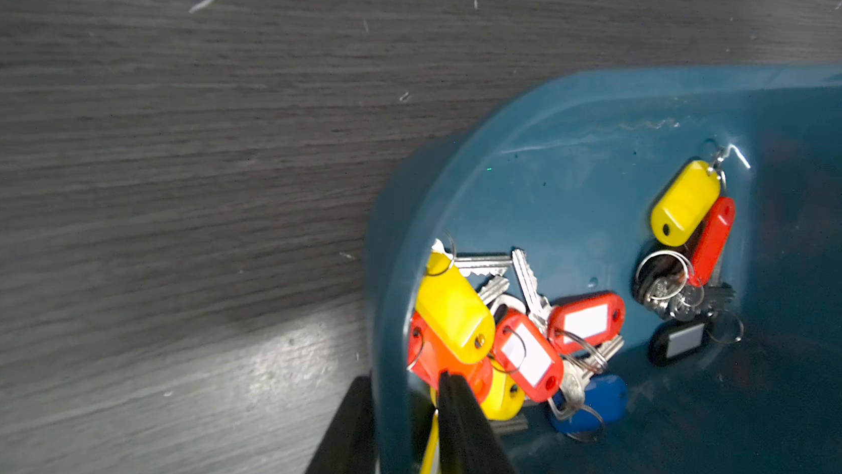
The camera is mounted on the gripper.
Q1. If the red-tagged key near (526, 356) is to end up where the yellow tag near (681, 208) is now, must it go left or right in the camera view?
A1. right

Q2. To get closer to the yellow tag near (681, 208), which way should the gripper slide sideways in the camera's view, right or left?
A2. right

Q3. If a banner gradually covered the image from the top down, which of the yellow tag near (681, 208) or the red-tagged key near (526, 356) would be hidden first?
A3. the yellow tag

